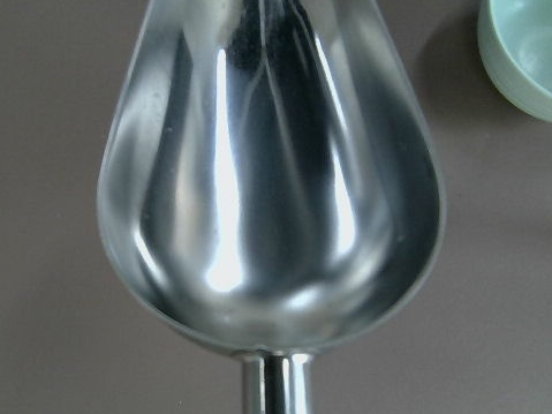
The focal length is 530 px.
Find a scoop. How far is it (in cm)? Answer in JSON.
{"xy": [270, 203], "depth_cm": 14.4}
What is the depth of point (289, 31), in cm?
15.1
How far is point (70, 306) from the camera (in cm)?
35.0
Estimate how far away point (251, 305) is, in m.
0.14
